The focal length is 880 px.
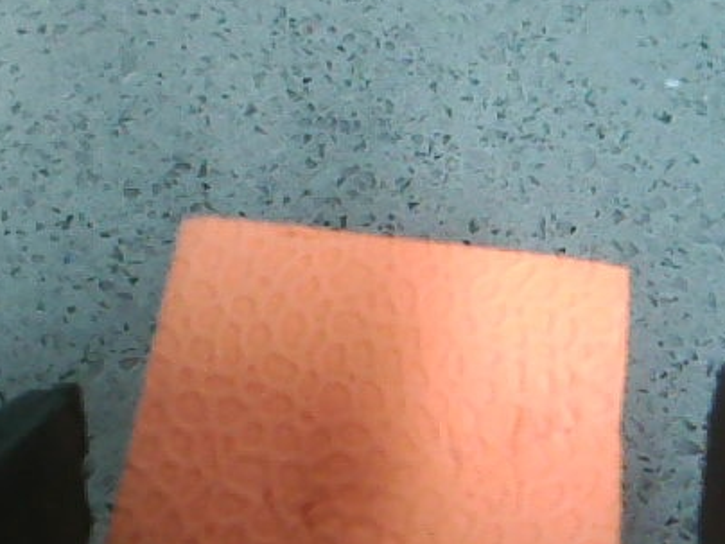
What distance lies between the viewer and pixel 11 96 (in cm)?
19.4

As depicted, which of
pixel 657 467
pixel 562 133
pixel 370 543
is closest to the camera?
pixel 370 543

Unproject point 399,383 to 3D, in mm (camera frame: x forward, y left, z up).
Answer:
(108, -5, -14)

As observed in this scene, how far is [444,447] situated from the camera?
0.347ft

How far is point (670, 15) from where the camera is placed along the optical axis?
195 mm

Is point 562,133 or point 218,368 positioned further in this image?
point 562,133

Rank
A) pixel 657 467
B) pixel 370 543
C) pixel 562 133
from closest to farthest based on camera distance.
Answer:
pixel 370 543, pixel 657 467, pixel 562 133

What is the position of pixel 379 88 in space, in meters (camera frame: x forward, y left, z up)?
(0.191, -0.004, 0.040)

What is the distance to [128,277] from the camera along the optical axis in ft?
0.59

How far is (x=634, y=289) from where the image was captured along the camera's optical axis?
0.574 ft

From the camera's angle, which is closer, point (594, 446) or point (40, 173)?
point (594, 446)

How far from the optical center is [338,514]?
104 mm

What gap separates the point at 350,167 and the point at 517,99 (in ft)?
0.13

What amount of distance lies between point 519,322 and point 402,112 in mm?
90

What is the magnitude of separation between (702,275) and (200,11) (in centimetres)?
12.3

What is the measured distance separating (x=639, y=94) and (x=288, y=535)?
130 mm

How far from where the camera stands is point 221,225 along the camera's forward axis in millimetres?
115

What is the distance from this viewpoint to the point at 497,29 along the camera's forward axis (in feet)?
0.64

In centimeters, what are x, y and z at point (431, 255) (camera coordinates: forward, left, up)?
(11.3, -0.9, 0.2)

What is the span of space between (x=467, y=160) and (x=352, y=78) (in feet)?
0.10

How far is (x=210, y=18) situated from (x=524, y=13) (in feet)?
0.23

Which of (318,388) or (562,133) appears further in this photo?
(562,133)

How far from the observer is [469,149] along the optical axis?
0.19 m
